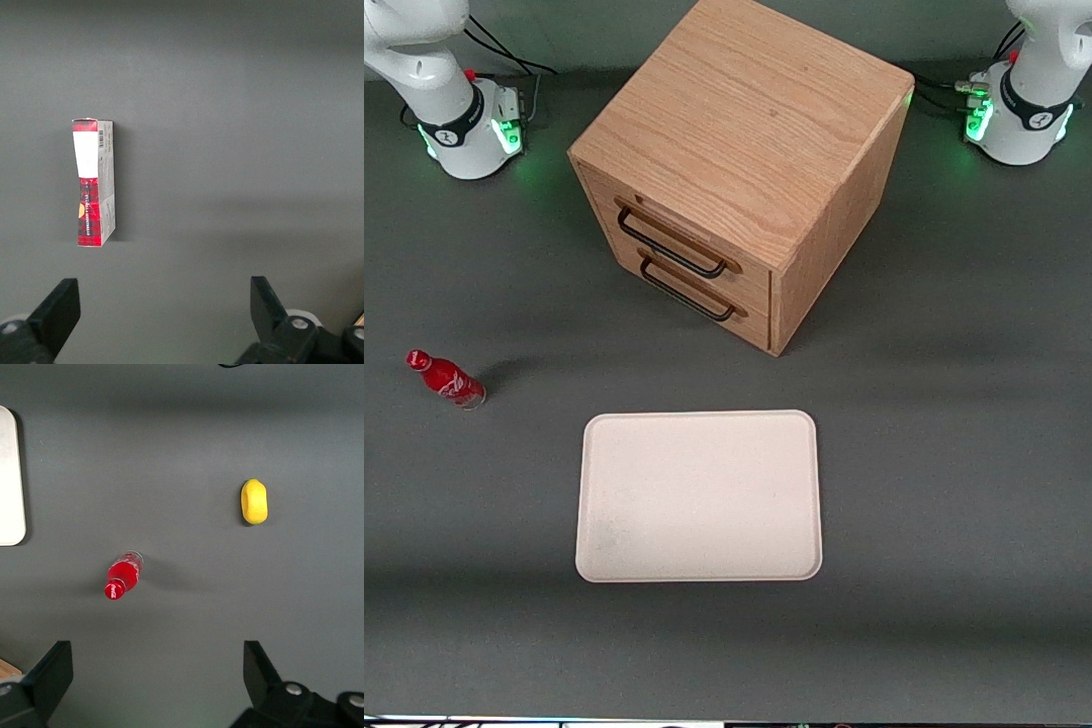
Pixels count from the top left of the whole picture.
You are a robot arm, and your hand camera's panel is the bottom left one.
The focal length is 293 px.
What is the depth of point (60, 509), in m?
0.587
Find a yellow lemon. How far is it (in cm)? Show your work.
Location: (254, 502)
Endpoints: (252, 478), (256, 524)
Size in the image = sqrt((256 - 252)^2 + (524 - 478)^2) = 46 px
Actual size: about 8.6 cm
Depth = focal length * actual size / size in the image = 293 * 8.6 / 46 = 54.8 cm
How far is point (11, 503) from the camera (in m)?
0.584
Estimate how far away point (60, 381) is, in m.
0.548
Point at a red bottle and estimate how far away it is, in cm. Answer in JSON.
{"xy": [122, 577], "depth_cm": 44.8}
